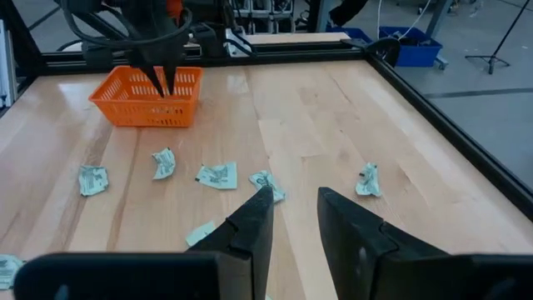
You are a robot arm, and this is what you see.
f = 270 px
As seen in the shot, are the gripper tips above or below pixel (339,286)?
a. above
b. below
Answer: a
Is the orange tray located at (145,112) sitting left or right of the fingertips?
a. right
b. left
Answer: b
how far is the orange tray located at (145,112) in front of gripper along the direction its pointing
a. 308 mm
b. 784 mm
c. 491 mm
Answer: a
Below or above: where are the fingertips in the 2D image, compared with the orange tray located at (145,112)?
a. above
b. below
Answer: b
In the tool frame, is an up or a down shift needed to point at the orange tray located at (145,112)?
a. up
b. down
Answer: b
